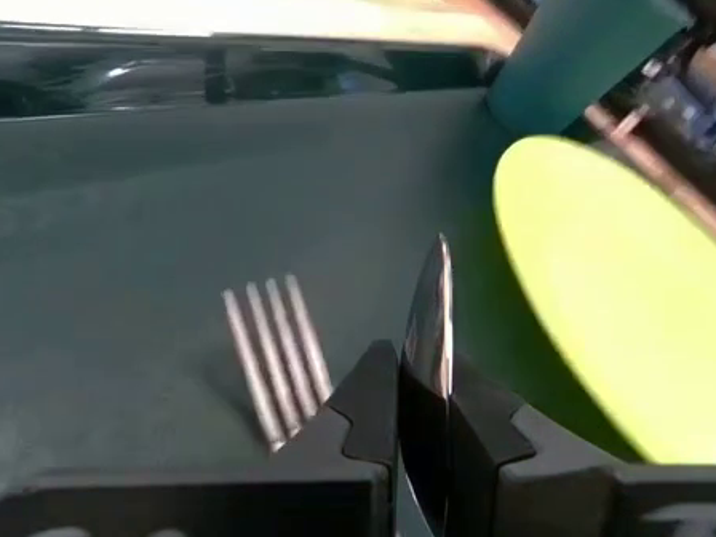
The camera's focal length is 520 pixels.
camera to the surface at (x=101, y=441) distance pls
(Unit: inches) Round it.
About 5 inches.
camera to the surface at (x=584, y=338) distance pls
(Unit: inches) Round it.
About 9 inches.
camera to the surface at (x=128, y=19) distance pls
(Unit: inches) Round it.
About 9 inches.
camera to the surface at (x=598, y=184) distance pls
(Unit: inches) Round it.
About 13 inches.
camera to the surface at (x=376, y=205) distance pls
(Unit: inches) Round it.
About 9 inches.
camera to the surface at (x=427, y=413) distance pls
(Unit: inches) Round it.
About 3 inches.
